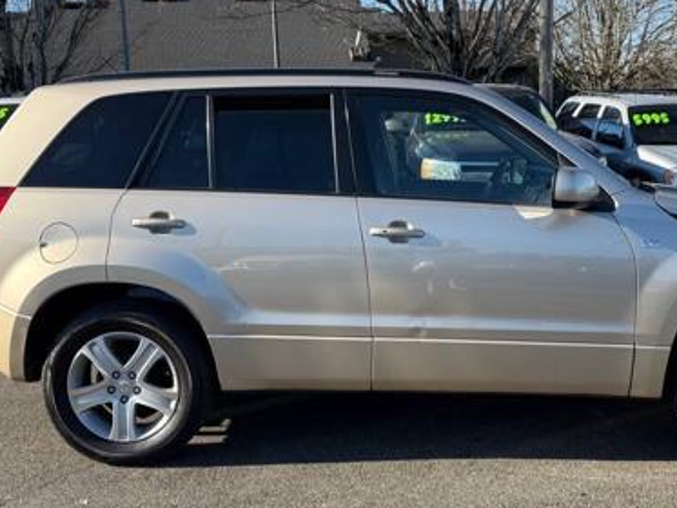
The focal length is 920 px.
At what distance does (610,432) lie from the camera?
4650mm

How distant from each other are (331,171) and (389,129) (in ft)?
1.15

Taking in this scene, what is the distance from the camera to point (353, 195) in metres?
4.21

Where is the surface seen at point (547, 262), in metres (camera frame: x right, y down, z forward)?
(0.93, 0.04, 4.04)

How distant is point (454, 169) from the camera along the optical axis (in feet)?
14.0

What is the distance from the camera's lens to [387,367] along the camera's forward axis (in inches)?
167

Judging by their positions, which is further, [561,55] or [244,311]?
[561,55]

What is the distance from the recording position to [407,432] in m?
4.76

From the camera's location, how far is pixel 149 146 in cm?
440

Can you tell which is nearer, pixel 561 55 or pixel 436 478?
pixel 436 478

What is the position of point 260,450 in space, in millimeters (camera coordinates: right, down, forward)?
(-383, 976, 4611)

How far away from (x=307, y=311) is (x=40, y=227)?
4.26 feet

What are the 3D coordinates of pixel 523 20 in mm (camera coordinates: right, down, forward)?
(2729, -3441, 13352)

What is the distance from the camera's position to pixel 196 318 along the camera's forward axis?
431 cm

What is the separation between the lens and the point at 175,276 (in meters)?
4.25

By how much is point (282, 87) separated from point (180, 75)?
52 centimetres

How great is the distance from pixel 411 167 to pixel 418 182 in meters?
0.10

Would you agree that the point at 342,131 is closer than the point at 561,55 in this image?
Yes

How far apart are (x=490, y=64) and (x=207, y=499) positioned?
10825mm

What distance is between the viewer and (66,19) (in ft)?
62.8

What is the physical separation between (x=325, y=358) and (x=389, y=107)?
1.21 m
